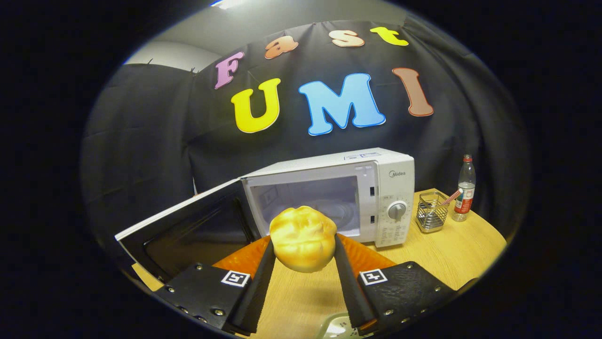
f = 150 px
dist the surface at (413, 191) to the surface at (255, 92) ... 813 mm.
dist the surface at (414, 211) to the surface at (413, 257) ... 225 mm.
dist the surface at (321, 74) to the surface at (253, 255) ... 758 mm.
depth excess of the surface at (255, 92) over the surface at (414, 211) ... 261 mm.
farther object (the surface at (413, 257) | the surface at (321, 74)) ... The surface at (321, 74).
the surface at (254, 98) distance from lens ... 661 mm.
